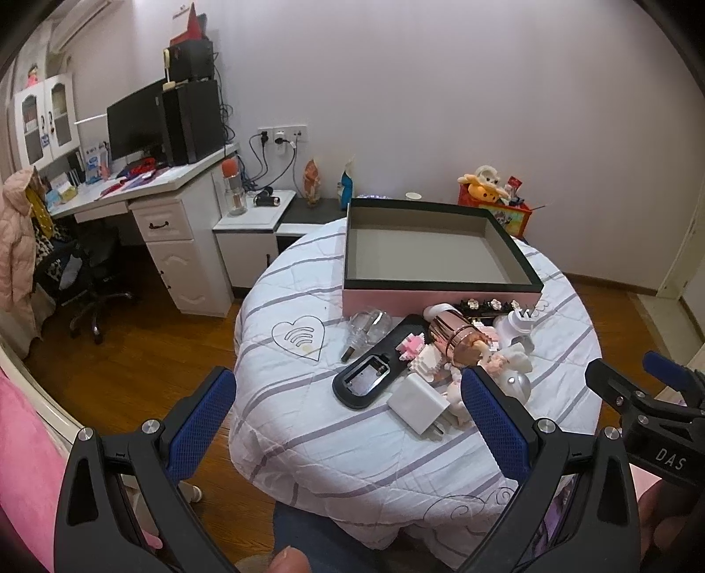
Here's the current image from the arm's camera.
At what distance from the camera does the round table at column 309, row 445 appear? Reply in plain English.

Approximately 23 cm.

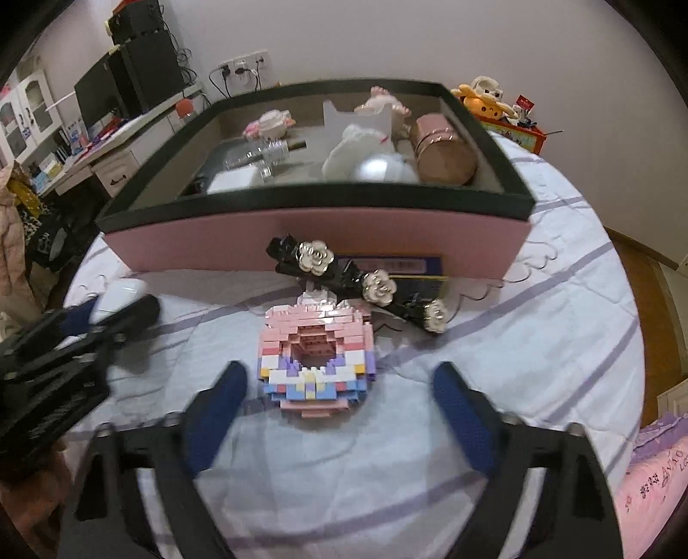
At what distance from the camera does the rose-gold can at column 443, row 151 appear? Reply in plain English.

Approximately 15 cm.

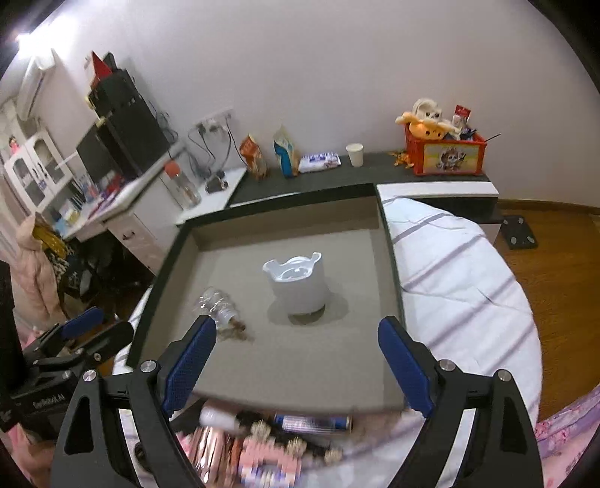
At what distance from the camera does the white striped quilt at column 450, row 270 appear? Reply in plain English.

Approximately 21 cm.

